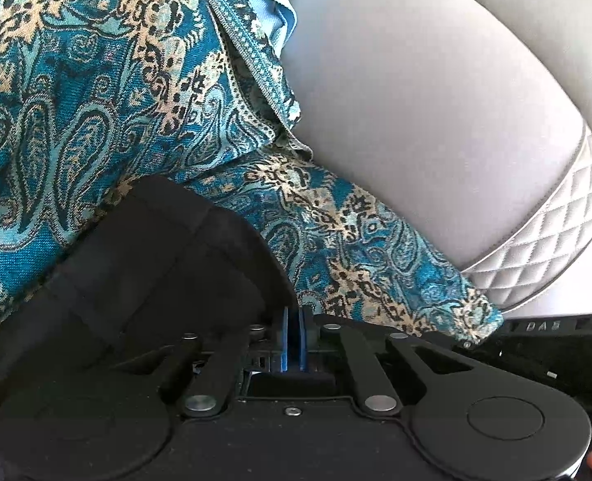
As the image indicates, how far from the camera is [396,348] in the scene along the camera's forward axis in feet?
0.272

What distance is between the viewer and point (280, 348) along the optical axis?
0.099 m

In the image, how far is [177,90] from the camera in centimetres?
17.1

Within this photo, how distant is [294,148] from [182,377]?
0.772 ft

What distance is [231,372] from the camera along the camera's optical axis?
0.233 feet

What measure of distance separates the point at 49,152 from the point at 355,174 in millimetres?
247

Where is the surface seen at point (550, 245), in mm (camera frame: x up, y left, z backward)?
(-5, -261, -235)

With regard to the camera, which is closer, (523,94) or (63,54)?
(63,54)

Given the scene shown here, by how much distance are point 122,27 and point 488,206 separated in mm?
320

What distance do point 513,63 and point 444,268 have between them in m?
0.214

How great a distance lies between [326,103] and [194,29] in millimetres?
138

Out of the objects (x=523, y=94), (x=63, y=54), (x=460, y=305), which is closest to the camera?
(x=63, y=54)

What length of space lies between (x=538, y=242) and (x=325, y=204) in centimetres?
22.4

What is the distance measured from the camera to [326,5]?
0.228 metres

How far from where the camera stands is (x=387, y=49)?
227 millimetres

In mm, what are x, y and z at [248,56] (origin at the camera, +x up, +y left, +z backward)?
(136, 35, -196)

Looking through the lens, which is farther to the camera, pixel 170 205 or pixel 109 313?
pixel 170 205

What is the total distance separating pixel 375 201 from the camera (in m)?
0.275

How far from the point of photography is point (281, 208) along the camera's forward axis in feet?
0.731

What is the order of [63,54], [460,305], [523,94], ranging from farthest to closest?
[460,305]
[523,94]
[63,54]

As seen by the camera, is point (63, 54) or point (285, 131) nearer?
point (63, 54)

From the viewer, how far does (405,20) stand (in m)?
0.213

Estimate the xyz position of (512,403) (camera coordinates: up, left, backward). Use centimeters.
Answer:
(-3.7, -5.0, -5.0)
